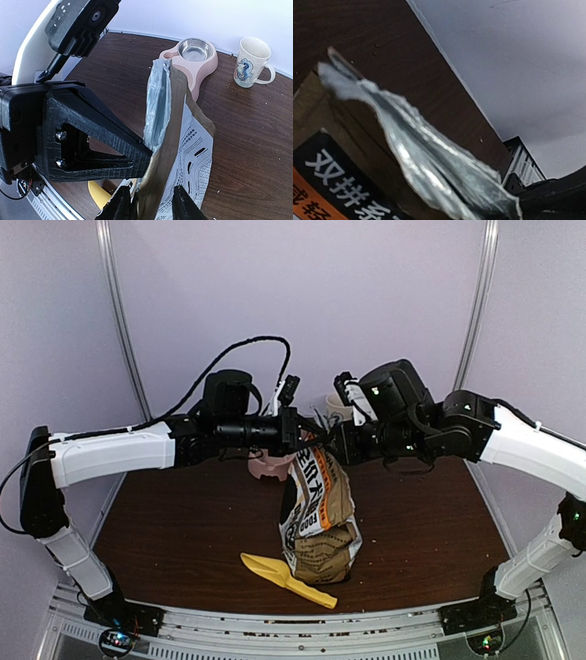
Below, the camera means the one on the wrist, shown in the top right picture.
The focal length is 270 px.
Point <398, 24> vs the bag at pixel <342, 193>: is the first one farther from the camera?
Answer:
Yes
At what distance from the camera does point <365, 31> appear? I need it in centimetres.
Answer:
50 centimetres
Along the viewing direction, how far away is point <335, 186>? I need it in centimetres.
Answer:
10 centimetres
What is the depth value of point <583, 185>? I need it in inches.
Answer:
4 inches
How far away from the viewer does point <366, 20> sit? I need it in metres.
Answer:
0.51 metres
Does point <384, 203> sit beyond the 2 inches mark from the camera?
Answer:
Yes
